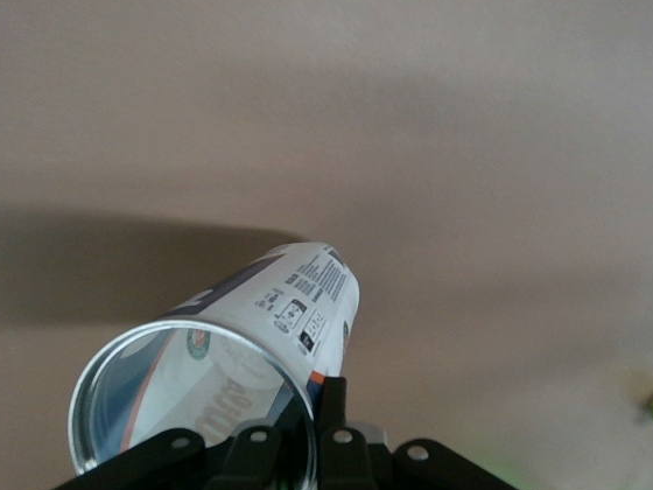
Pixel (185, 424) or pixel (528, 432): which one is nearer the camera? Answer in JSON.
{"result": "pixel (185, 424)"}

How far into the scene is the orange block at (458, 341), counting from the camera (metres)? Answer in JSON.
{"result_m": null}

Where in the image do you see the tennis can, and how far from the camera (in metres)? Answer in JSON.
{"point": [276, 310], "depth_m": 0.154}

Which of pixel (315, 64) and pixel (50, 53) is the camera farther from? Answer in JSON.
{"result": "pixel (315, 64)"}

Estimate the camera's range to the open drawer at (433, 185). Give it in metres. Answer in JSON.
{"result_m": null}

